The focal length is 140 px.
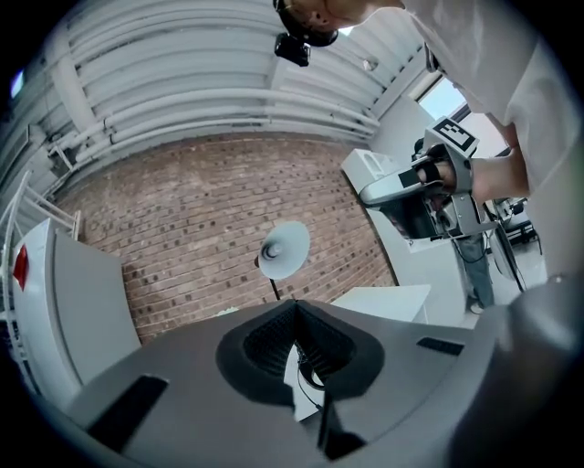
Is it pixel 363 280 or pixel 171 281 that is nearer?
pixel 171 281

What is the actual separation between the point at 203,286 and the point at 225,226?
41.5 centimetres

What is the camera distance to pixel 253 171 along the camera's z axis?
1096 mm

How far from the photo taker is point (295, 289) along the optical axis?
90.7 centimetres

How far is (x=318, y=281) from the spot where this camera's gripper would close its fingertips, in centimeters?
94.4

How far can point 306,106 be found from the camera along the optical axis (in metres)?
1.249

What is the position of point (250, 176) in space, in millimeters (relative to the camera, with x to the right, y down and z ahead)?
(-359, -462, 1071)

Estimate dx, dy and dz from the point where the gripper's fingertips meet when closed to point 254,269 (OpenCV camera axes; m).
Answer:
(-0.265, 0.186, 0.749)

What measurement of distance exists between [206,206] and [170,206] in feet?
0.899

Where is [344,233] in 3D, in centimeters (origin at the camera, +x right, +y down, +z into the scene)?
(46.5, 1.0, 121.8)

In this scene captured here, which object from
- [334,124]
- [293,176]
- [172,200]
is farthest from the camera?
[334,124]

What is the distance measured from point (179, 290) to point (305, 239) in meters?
0.848

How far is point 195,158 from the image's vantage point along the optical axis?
945mm

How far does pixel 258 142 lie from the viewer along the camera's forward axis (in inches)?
48.75

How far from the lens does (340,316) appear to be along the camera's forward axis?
7.9 centimetres

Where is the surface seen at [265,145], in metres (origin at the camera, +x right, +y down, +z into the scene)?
(-0.290, -0.879, 1.249)

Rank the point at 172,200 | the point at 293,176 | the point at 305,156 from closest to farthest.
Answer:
the point at 172,200 → the point at 293,176 → the point at 305,156

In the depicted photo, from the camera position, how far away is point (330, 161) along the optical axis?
1524 millimetres

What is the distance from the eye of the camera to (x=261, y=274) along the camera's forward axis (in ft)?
2.838

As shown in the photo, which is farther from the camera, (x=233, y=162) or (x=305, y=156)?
(x=305, y=156)

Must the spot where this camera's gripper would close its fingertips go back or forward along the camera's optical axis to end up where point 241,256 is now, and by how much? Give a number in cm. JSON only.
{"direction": "forward", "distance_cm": 74.7}

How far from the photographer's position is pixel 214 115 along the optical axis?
0.899 m

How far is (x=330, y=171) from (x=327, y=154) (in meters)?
0.305

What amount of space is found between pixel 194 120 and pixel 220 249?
1165 millimetres

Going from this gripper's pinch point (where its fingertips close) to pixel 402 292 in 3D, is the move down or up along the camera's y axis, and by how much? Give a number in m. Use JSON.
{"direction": "down", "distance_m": 0.273}

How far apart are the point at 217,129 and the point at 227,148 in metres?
0.313

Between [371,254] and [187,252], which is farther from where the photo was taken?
[371,254]
